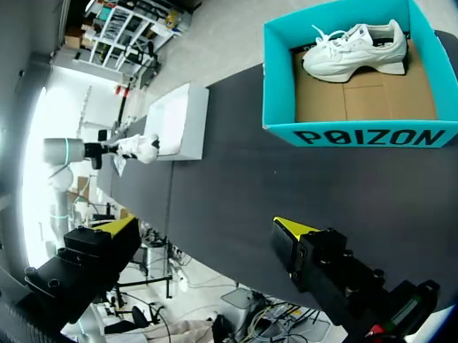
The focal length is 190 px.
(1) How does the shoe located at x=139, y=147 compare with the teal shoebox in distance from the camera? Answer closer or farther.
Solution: Farther
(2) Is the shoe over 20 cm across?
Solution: No
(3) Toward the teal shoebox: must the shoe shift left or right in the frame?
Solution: Right
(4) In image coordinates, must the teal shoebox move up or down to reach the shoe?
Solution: Down
